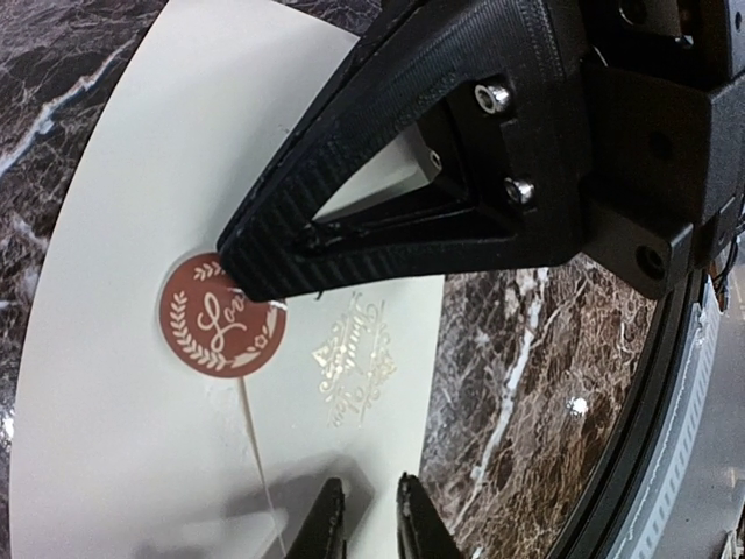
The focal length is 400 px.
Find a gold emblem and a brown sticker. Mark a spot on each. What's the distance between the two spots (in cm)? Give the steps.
Gold emblem: at (355, 361), depth ~ 10.6 cm
Brown sticker: at (224, 334), depth ~ 8.9 cm
Offset in the image plane ~ 3.2 cm
Depth offset = 10.6 - 8.9 = 1.7 cm
Total distance = sqrt(offset in the image plane**2 + depth offset**2) = sqrt(3.2**2 + 1.7**2) = 3.6 cm
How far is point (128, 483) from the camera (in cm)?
7.4
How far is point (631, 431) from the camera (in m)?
0.17
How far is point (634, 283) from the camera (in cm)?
7.4
